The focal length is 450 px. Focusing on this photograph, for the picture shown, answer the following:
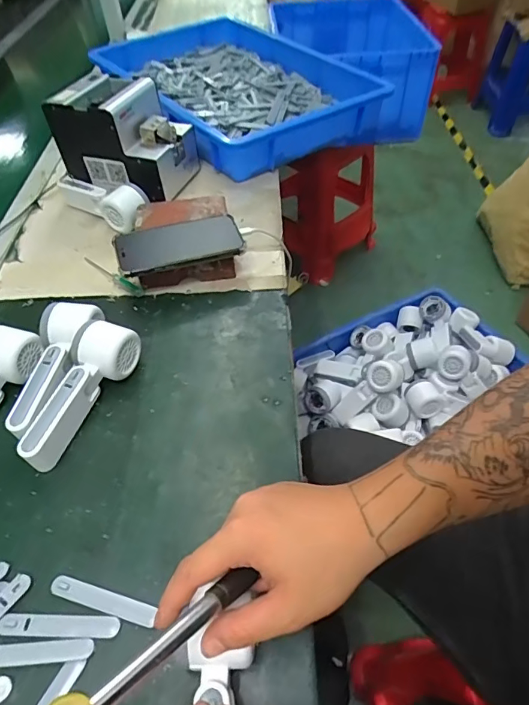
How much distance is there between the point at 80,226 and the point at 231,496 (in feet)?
1.643

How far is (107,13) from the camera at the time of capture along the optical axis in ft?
3.853

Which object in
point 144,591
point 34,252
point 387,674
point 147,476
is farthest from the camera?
point 387,674

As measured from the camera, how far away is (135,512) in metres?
0.413

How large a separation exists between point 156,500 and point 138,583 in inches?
2.76

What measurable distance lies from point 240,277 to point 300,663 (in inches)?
17.57

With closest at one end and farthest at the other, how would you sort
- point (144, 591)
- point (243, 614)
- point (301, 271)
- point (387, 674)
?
1. point (243, 614)
2. point (144, 591)
3. point (387, 674)
4. point (301, 271)

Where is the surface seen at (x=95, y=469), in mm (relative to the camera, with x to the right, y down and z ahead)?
(-165, 114, 444)

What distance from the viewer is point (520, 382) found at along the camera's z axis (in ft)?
1.107

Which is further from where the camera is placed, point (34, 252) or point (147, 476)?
point (34, 252)

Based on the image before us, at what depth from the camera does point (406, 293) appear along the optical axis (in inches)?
72.93

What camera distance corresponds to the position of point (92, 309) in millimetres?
520

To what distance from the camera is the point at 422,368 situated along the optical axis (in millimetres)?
950

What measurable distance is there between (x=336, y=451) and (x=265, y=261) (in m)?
0.278

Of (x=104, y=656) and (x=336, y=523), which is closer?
(x=336, y=523)

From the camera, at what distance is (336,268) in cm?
171.2

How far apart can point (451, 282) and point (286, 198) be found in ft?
2.406

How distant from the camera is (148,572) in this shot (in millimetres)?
381

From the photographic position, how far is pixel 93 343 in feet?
1.591

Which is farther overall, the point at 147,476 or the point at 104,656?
the point at 147,476

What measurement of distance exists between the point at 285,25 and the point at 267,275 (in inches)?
45.91

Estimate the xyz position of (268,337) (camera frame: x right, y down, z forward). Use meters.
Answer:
(0.005, -0.018, 0.548)

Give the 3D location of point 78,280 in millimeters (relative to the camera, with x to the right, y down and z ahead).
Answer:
(-255, -99, 625)
